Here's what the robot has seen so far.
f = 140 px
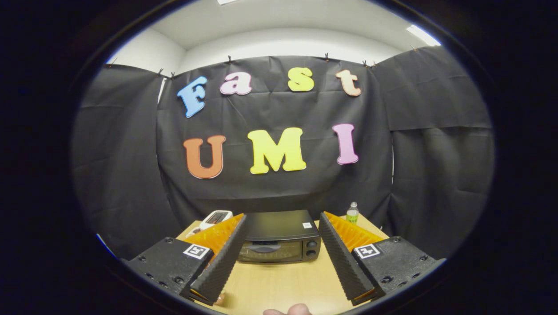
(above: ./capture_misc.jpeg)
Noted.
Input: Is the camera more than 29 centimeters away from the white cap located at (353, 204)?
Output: yes
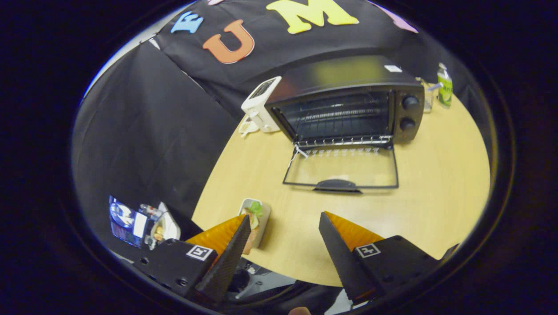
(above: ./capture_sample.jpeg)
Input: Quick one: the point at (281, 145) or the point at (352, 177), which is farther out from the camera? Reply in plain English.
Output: Out of the point at (352, 177) and the point at (281, 145), the one further from the camera is the point at (281, 145).
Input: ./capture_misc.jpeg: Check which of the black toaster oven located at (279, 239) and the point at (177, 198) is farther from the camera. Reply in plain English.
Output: Measured from the camera, the farther of the black toaster oven located at (279, 239) and the point at (177, 198) is the point at (177, 198).
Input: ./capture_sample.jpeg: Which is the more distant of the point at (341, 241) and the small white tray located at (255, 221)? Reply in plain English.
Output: Between the point at (341, 241) and the small white tray located at (255, 221), the greater distance from the camera belongs to the small white tray located at (255, 221).
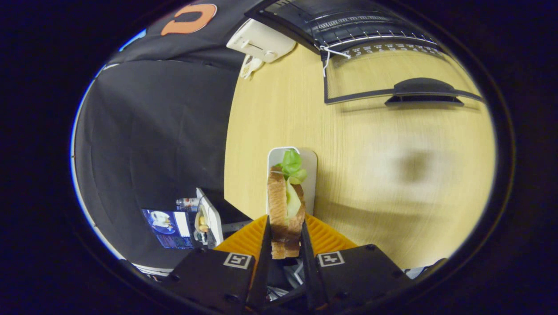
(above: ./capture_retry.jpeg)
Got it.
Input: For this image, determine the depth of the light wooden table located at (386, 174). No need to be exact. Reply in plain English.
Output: Measured from the camera, the light wooden table located at (386, 174) is 14 centimeters away.
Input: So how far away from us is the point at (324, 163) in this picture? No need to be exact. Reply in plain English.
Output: The z-distance from the camera to the point at (324, 163) is 21 centimeters.
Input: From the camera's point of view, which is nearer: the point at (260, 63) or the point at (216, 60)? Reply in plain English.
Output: Between the point at (260, 63) and the point at (216, 60), the one closer to the camera is the point at (260, 63).
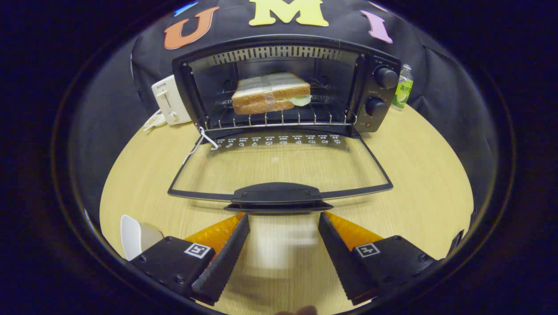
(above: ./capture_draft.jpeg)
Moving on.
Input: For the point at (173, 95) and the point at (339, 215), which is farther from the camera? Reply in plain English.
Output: From the camera's viewpoint, the farther of the point at (173, 95) and the point at (339, 215) is the point at (173, 95).
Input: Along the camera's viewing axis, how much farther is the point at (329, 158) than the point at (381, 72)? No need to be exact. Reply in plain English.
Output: Measured from the camera, the point at (329, 158) sits behind the point at (381, 72) by 10 centimeters.
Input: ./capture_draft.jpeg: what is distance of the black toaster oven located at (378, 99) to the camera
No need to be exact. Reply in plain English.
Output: The black toaster oven located at (378, 99) has a depth from the camera of 17 centimeters.
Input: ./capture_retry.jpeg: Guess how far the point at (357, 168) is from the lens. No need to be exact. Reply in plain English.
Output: The z-distance from the camera to the point at (357, 168) is 17 centimeters.
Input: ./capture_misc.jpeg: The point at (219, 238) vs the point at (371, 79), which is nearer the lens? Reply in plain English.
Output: From the camera's viewpoint, the closer of the point at (219, 238) and the point at (371, 79) is the point at (219, 238).
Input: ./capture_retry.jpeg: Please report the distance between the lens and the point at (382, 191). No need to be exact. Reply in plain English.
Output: The z-distance from the camera to the point at (382, 191) is 14 centimeters.
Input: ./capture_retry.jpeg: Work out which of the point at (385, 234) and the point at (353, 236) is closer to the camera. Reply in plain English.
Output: Comparing how far the point at (385, 234) and the point at (353, 236) are from the camera, the nearer is the point at (385, 234).
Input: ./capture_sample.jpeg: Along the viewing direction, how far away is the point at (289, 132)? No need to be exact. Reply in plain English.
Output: The scene depth at the point at (289, 132) is 38 centimeters.
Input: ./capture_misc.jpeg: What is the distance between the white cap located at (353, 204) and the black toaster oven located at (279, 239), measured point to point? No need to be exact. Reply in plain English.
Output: The vector from the white cap located at (353, 204) to the black toaster oven located at (279, 239) has a length of 41 centimeters.
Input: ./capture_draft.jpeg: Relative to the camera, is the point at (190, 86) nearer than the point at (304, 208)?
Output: no
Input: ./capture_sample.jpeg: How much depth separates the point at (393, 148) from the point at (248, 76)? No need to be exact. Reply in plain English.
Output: The point at (248, 76) is more remote from the camera than the point at (393, 148) by 39 centimeters.
